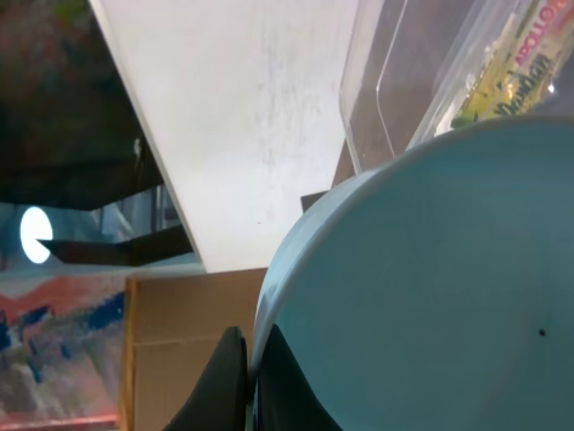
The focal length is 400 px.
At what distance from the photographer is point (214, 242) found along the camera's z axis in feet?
3.693

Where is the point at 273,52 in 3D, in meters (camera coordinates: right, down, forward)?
(-0.021, -0.228, 0.552)

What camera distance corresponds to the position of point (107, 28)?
49.0 centimetres

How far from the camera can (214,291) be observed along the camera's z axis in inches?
53.30

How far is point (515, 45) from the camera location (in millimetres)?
253

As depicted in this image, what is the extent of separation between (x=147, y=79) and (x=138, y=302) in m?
0.978

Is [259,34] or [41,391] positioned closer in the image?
[259,34]

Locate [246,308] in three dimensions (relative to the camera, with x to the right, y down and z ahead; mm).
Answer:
(-140, 313, 1324)

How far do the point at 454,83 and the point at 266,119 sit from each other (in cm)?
37.3

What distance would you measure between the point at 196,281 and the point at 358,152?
44.33 inches

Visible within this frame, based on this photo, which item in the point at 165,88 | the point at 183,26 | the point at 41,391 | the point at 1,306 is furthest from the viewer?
the point at 1,306

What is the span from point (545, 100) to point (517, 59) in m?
0.030

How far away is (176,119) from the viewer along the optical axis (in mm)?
651

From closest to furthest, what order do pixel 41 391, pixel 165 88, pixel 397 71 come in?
pixel 397 71 < pixel 165 88 < pixel 41 391

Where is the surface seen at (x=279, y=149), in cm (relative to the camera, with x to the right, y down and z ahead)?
(-1.7, -12.7, 75.7)

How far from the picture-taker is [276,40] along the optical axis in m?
0.535

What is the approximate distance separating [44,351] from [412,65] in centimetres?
142.8

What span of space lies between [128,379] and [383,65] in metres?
1.268

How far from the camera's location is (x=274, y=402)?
2.48 inches

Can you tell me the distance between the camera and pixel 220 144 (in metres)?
0.720

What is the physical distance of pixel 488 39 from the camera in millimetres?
305

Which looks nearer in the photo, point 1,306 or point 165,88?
point 165,88
